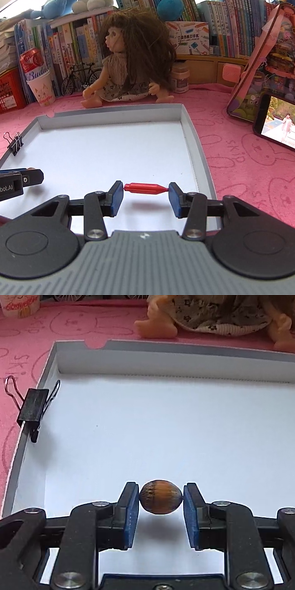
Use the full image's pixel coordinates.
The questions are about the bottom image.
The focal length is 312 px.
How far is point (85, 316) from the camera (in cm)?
38.8
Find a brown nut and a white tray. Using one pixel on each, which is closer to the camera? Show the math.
Brown nut: at (160, 496), depth: about 15.5 cm
White tray: at (249, 361), depth: about 29.5 cm
Comparison: 15.5 < 29.5
Answer: brown nut
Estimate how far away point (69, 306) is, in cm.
40.6
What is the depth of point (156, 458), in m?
0.216
